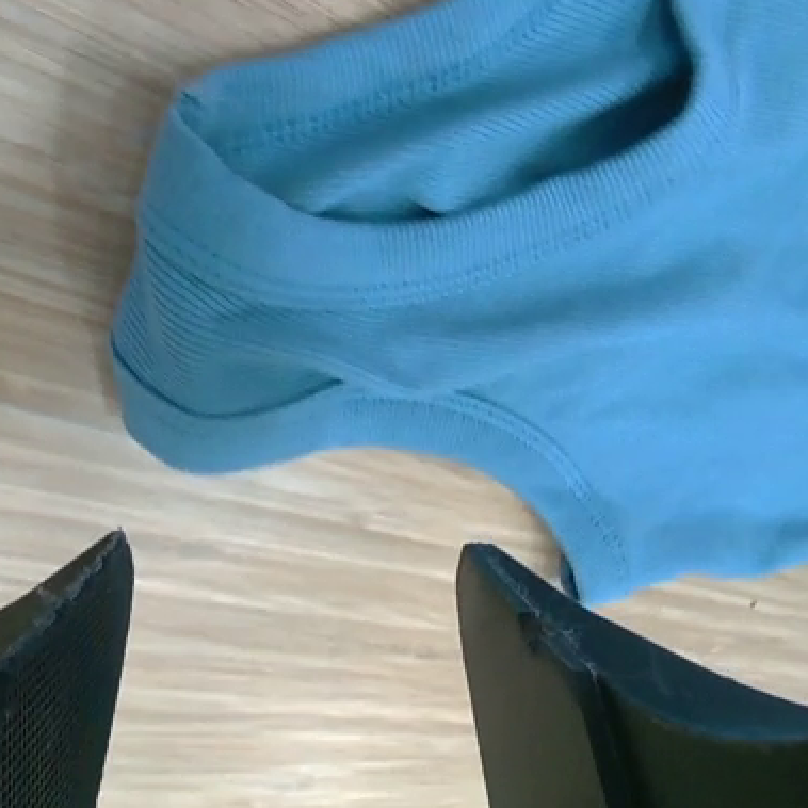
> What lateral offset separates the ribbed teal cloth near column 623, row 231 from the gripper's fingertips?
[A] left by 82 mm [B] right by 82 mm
B
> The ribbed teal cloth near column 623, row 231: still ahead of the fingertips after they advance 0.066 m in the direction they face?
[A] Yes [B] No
A
